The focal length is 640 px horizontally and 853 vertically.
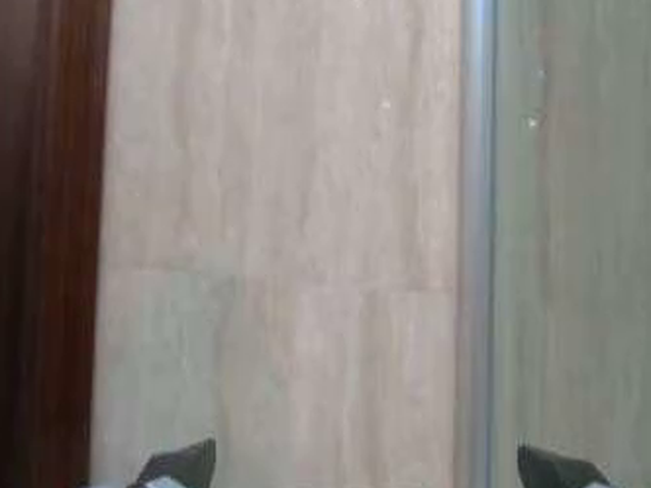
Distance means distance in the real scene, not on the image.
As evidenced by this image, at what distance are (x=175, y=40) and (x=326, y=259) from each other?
0.905 ft

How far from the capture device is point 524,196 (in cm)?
87.1

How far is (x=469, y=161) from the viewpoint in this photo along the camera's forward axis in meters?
0.93

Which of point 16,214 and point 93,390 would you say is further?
point 16,214

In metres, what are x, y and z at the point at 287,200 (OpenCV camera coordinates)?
(-0.047, -0.041, 0.815)

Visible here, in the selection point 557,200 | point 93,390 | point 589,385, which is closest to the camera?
point 93,390

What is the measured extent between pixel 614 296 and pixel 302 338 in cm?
37.5

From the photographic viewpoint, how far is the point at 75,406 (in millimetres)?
671

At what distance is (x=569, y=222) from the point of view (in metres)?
0.80

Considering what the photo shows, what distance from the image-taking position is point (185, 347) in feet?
2.45

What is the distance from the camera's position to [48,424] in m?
0.66

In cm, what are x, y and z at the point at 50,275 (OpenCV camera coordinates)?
(-28.8, 2.5, 67.4)

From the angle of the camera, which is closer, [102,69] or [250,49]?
[102,69]

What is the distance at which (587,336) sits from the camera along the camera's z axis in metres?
0.76

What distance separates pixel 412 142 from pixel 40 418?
1.783ft

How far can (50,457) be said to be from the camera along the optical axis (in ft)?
2.16

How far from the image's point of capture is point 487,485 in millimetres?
873

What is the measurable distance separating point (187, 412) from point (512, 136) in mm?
522

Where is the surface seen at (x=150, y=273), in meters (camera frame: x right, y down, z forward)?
(-0.199, 0.025, 0.733)

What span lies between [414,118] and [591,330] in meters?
0.32

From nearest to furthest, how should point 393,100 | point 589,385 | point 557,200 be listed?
point 589,385, point 557,200, point 393,100

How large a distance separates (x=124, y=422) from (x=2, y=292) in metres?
0.19

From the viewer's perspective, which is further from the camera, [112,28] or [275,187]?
[275,187]
